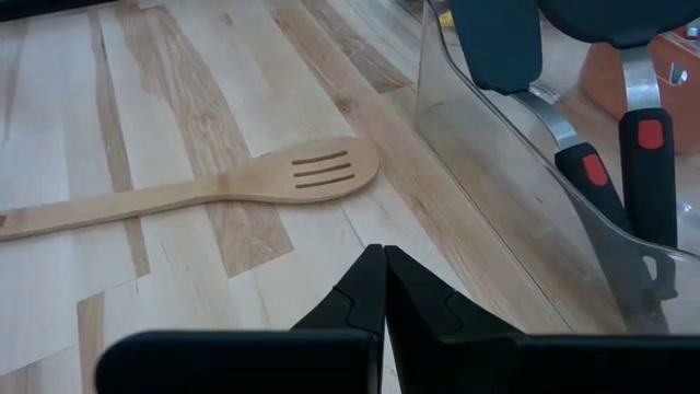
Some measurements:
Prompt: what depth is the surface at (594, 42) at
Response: 26.6 cm

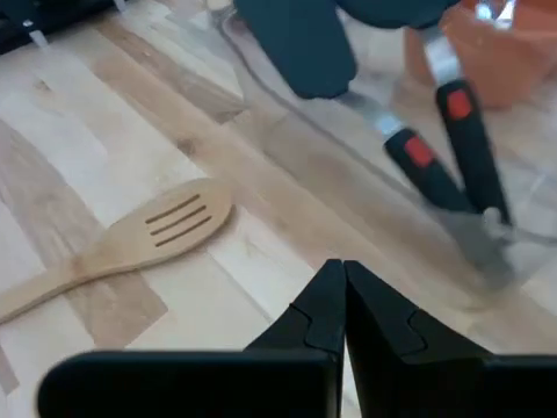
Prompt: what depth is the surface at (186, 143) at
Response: 34.6 cm

